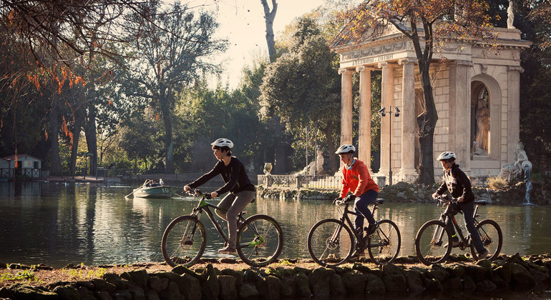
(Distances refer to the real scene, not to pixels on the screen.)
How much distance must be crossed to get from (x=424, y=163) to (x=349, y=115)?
32.8 ft

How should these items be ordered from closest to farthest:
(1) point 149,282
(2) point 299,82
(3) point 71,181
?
1. (1) point 149,282
2. (2) point 299,82
3. (3) point 71,181

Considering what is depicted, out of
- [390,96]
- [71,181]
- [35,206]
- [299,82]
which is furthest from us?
[71,181]

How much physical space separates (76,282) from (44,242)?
10128 mm

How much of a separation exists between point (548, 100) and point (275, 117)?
1415 inches

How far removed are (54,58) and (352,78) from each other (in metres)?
42.2

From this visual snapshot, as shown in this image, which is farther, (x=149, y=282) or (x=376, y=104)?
(x=376, y=104)

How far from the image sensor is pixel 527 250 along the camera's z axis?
16.8m

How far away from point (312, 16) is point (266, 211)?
134 ft

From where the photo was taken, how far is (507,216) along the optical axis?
27.7 metres

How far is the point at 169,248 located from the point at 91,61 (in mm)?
3062

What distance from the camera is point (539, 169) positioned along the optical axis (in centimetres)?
4522

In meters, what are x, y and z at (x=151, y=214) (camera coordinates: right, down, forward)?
(-5.09, 2.65, 28.88)

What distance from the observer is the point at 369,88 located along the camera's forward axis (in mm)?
45156

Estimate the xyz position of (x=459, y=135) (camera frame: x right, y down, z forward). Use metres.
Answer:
(10.95, -0.88, 42.03)

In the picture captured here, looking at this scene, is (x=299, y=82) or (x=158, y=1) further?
(x=299, y=82)

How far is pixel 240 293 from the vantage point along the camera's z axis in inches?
374

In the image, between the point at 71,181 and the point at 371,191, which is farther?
the point at 71,181

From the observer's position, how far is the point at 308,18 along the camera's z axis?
2233 inches

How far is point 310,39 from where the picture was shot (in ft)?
173

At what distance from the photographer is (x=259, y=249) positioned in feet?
35.8

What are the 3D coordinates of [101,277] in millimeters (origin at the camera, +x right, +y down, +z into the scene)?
(-2217, 1625, 8961)

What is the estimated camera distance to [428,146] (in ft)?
121
